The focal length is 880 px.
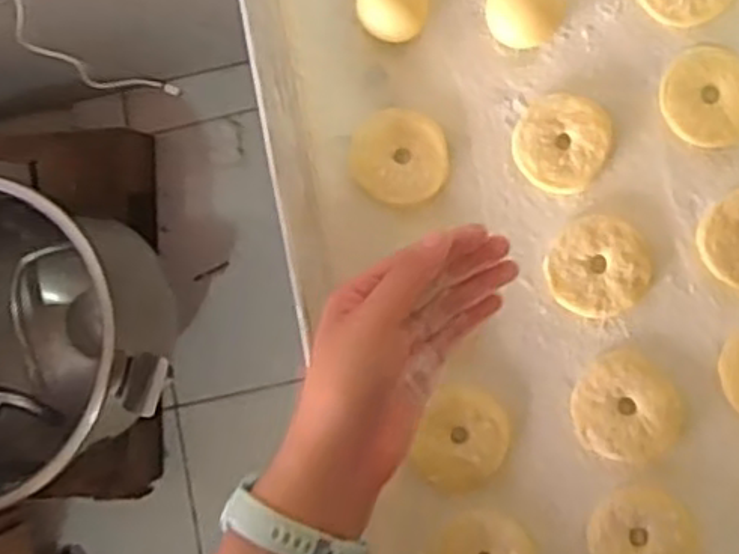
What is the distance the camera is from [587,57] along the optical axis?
1.700 feet

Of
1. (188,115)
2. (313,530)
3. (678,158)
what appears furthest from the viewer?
(188,115)

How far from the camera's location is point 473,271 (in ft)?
1.53

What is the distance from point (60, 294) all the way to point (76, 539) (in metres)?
0.38

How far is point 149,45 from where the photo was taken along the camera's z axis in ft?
3.63

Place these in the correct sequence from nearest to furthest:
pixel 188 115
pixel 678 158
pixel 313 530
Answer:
pixel 313 530 → pixel 678 158 → pixel 188 115

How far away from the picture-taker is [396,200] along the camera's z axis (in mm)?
543

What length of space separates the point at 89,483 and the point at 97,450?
4.2 centimetres

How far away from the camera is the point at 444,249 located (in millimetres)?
436

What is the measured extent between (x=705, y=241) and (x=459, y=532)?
0.715ft

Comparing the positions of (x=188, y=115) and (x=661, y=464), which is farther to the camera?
(x=188, y=115)

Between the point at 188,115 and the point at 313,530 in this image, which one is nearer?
the point at 313,530

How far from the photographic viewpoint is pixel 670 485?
508 millimetres

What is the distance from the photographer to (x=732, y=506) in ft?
1.65

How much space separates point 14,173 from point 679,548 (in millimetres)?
1015

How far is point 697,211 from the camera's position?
1.657 feet

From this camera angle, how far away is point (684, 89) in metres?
0.49

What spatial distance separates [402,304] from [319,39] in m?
0.21

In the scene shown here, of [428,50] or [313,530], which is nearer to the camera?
[313,530]

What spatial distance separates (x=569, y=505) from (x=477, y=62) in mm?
267

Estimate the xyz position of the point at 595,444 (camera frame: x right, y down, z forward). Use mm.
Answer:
(132, 95, 516)

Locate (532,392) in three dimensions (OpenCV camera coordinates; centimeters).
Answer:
(9.8, 6.6, 52.8)

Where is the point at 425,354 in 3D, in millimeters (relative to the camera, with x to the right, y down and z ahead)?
(31, 38, 466)
